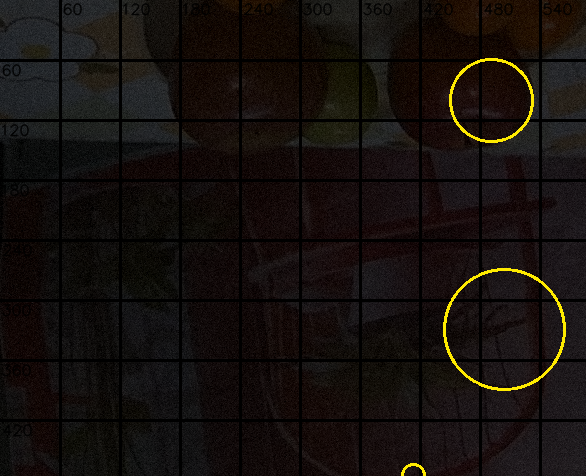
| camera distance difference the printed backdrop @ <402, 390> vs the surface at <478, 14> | 26 inches. |
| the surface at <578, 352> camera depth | 32 inches. |
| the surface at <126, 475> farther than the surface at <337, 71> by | 28 inches. |
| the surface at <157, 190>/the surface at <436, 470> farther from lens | The surface at <157, 190>. |
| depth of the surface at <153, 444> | 39 inches. |
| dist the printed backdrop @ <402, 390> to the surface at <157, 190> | 20 inches. |
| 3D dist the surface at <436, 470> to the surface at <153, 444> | 17 inches. |
